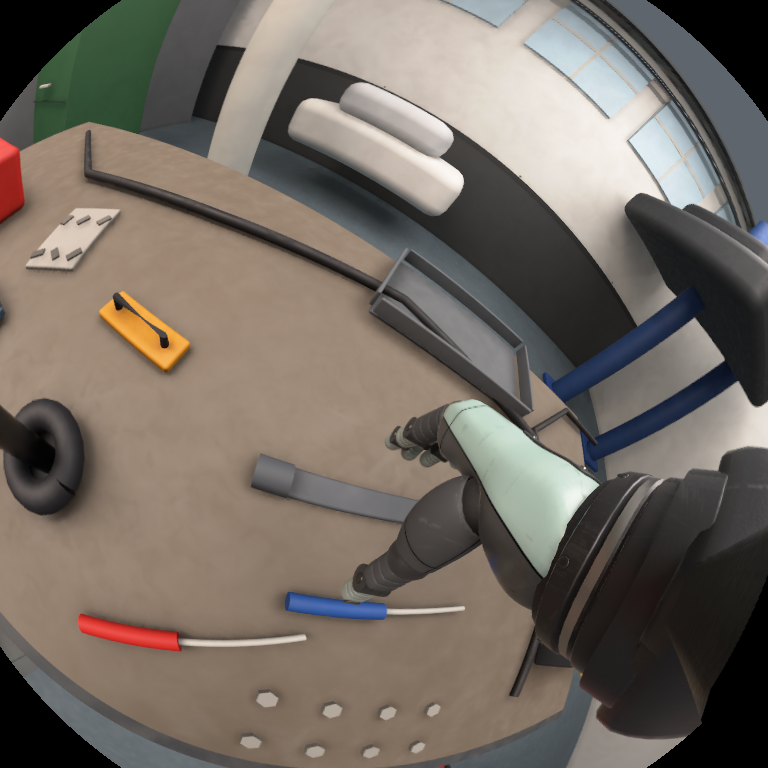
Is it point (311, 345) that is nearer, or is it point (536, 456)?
point (536, 456)

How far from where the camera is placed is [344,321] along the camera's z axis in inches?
17.77

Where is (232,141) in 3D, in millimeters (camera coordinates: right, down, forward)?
(-890, -1425, 1033)

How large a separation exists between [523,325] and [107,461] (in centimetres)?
372.8

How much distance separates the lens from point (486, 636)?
28.8cm

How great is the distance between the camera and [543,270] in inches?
117.08

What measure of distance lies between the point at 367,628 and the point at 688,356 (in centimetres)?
459.8

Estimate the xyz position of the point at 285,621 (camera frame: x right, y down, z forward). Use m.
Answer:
(-0.101, 0.244, 0.203)

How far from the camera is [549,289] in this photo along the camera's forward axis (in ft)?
10.244

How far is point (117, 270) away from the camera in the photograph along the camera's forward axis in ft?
0.860

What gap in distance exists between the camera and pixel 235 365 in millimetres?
317

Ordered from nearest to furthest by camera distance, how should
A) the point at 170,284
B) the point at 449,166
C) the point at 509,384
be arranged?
the point at 170,284
the point at 509,384
the point at 449,166

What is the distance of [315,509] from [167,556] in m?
0.174

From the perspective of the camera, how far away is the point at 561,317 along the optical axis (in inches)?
131.26

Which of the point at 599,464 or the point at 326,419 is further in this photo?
the point at 599,464

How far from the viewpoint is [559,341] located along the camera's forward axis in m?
3.610

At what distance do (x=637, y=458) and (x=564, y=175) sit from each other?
349.0cm

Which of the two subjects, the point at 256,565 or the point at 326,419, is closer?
the point at 256,565

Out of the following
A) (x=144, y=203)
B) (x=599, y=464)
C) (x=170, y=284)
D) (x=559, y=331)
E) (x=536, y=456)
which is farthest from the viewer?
(x=559, y=331)

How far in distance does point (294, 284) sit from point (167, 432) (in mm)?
307

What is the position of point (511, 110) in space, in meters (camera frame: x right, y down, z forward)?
(1.340, -2.875, 1.711)

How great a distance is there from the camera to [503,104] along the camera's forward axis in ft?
5.536

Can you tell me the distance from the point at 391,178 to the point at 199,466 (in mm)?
2286
